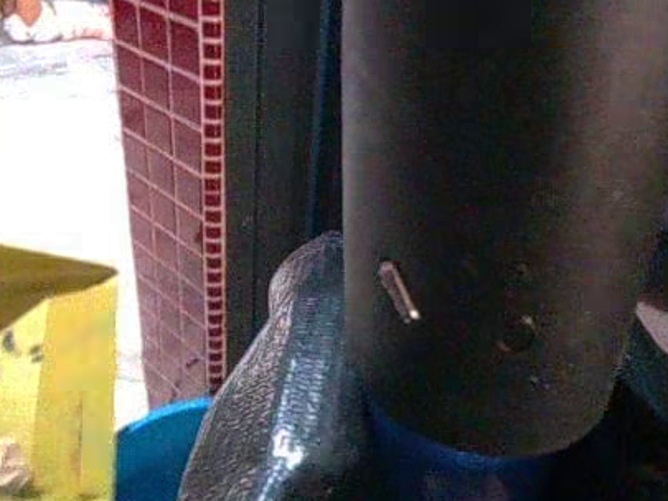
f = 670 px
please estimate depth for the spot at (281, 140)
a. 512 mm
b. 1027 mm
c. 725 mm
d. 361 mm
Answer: c. 725 mm
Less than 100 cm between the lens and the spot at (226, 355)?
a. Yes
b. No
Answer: a. Yes
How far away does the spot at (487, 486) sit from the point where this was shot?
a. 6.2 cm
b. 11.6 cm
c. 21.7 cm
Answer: a. 6.2 cm
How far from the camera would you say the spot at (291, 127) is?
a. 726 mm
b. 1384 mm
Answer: a. 726 mm
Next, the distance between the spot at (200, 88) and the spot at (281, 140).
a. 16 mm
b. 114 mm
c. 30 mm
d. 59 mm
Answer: b. 114 mm
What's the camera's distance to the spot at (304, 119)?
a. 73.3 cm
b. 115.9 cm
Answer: a. 73.3 cm
